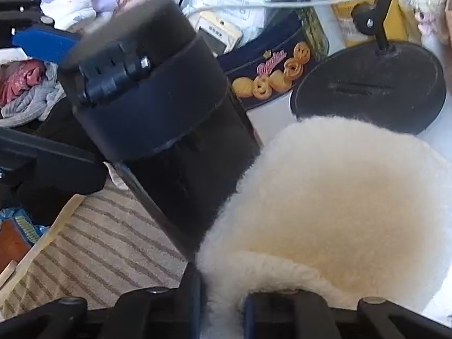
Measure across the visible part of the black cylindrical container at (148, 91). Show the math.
Actual size ≈ 5.3 cm
Edge pixels: (114, 165), (228, 82)
Size in pixels = √((228 − 114)² + (165 − 82)²) = 141 px
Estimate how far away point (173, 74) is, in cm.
13.1
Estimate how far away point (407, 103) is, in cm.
31.2
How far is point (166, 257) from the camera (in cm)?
35.9
